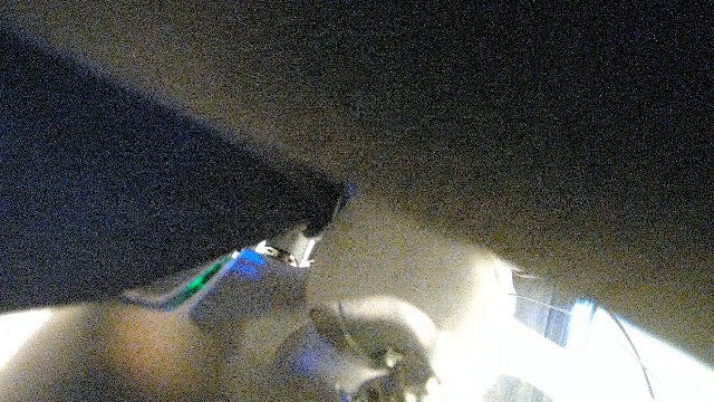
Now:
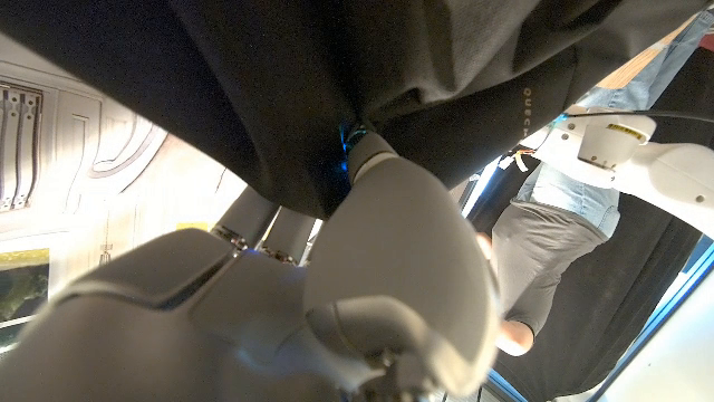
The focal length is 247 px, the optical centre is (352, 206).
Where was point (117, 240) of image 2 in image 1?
out of view
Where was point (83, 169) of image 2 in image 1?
out of view
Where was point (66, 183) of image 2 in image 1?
out of view
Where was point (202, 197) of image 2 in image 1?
out of view
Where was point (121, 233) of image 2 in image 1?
out of view
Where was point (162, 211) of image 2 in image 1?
out of view
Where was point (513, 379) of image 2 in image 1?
out of view
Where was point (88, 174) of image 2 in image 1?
out of view
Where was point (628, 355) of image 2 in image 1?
out of view
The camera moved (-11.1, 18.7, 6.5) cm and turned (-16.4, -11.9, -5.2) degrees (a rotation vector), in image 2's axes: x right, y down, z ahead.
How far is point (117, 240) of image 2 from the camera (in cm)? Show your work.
Same point in image 1: out of view, so can't triangulate
Estimated depth ≈ 52.5 cm
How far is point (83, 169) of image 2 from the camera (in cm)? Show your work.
Same point in image 1: out of view, so can't triangulate
Estimated depth ≈ 38.9 cm
